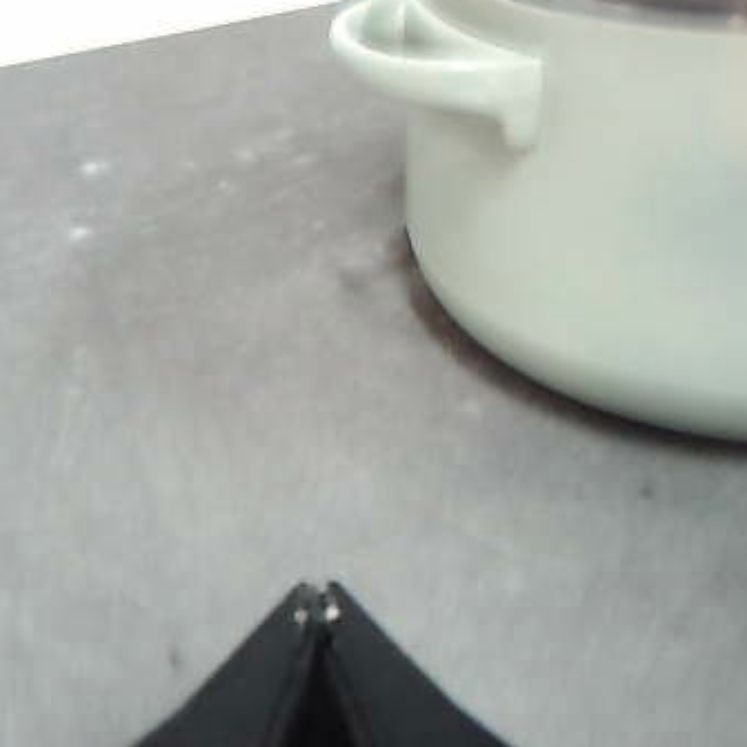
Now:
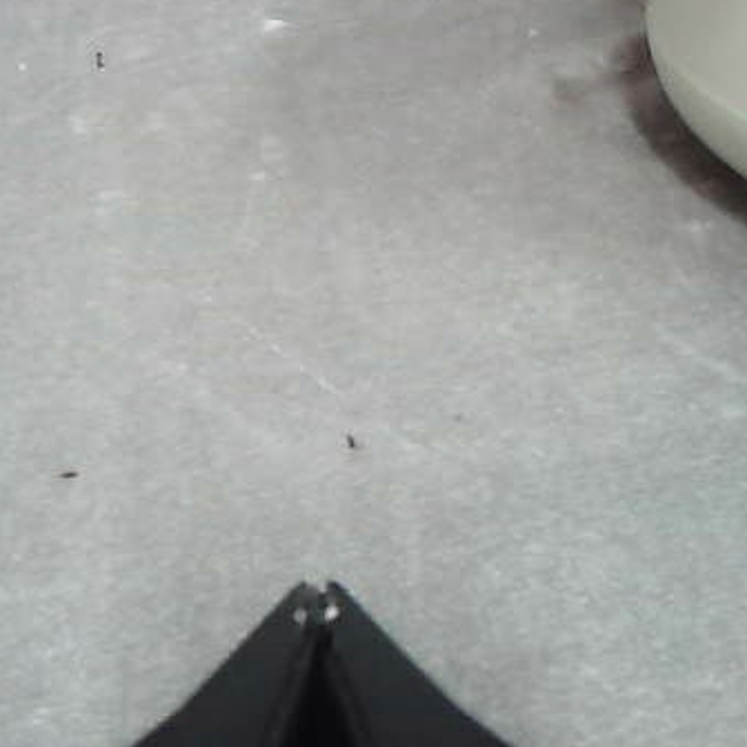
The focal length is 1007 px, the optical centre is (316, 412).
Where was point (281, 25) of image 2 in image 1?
[86, 233]
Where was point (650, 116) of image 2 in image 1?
[425, 301]
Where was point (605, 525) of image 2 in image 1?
hidden
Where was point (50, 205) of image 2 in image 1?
out of view
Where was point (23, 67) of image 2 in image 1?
out of view
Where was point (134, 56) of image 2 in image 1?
out of view
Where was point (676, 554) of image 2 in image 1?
hidden
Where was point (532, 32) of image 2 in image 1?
[318, 225]
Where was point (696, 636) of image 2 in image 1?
out of view
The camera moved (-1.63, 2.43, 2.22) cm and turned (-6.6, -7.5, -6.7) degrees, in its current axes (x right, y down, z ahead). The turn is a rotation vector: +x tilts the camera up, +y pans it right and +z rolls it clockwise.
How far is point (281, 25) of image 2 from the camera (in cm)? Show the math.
Match in image 1: (86, 233)
Lens distortion: small
With the camera's turn undone = (86, 233) rotated by (6.6, 7.5, 6.7) degrees = (246, 97)
Disparity in y = 97 − 25 = 72 px
Pixels from centre = 97 − 412 = -315 px
Depth = (focal length × move down − pixels from centre × move ahead) ÷ disparity = (1007 × 2.43 − (-315) × 2.22) ÷ 72 = (2447.01 − (-699.3)) ÷ 72 = 3146.31 ÷ 72 = 43.7 cm
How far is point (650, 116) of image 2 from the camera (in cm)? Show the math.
Match in image 1: (425, 301)
Lens distortion: small
With the camera's turn undone = (425, 301) rotated by (6.6, 7.5, 6.7) degrees = (584, 200)
Disparity in y = 200 − 116 = 84 px
Pixels from centre = 200 − 412 = -212 px
Depth = (focal length × move down − pixels from centre × move ahead) ÷ disparity = (1007 × 2.43 − (-212) × 2.22) ÷ 84 = (2447.01 − (-470.64)) ÷ 84 = 2917.65 ÷ 84 = 34.7 cm
